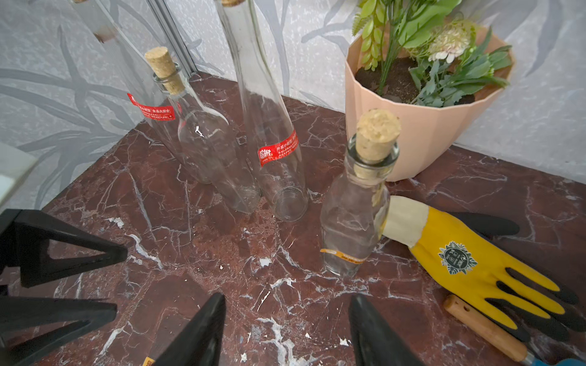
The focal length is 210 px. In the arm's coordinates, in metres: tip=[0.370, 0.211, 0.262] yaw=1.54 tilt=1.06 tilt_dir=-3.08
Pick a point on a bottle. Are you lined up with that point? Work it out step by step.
Bottle: pixel (351, 215)
Where the gripper would land if it went straight down: (314, 322)
Offset right in the image ≈ 0.044 m
Offset up in the image ≈ 0.063 m
Image right, in the arm's axes = (cos(yaw), sin(yaw)) = (cos(1.54), sin(1.54)) = (0.031, 1.000)
Image up, in the arm's axes = (-sin(yaw), cos(yaw)) = (-1.000, 0.031)
Move = offset right * image right + offset up * image up = 0.044 * (0.031, 1.000) + 0.063 * (-1.000, 0.031) = (-0.062, 0.046) m
Goal = tip + move = (0.370, 0.211) + (-0.062, 0.046) = (0.308, 0.257) m
Length of the move = sqrt((-0.062)^2 + 0.046^2) = 0.077 m
Lined up (within 0.02 m)? 0.077 >= 0.02, so no
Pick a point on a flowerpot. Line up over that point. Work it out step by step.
Flowerpot: pixel (422, 132)
Where the gripper would land if it went straight down: (314, 322)
Offset right in the image ≈ 0.154 m
Offset up in the image ≈ 0.185 m
Image right, in the arm's axes = (cos(yaw), sin(yaw)) = (cos(1.54), sin(1.54)) = (0.031, 1.000)
Image up, in the arm's axes = (-sin(yaw), cos(yaw)) = (-1.000, 0.031)
Move = offset right * image right + offset up * image up = 0.154 * (0.031, 1.000) + 0.185 * (-1.000, 0.031) = (-0.180, 0.160) m
Goal = tip + move = (0.370, 0.211) + (-0.180, 0.160) = (0.190, 0.371) m
Length of the move = sqrt((-0.180)^2 + 0.160^2) = 0.241 m
Lined up before moving (within 0.02 m)? 0.241 >= 0.02, so no
